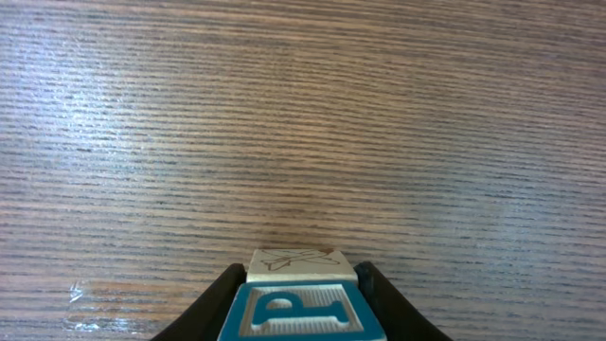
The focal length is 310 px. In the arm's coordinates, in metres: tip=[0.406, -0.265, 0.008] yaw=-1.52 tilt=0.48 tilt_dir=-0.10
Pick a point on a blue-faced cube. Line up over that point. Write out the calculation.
Blue-faced cube: pixel (282, 311)
Where the gripper would land: (300, 279)
Offset right in the picture ≈ -0.006 m
Offset up in the picture ≈ 0.003 m
Picture right, in the arm's axes = (cos(yaw), sin(yaw)) = (cos(-1.52), sin(-1.52)) = (0.051, -0.999)
Picture up, in the arm's axes = (-sin(yaw), cos(yaw)) = (0.999, 0.051)
Move = offset right × picture right + offset up × picture up = -0.006 × (0.051, -0.999) + 0.003 × (0.999, 0.051) = (0.003, 0.006) m
New position = tip + move = (0.406, -0.265) + (0.003, 0.006) = (0.409, -0.259) m
Length of the move = √(0.003² + 0.006²) = 0.007 m
Lined up already (within 0.02 m)? 0.007 < 0.02, so yes
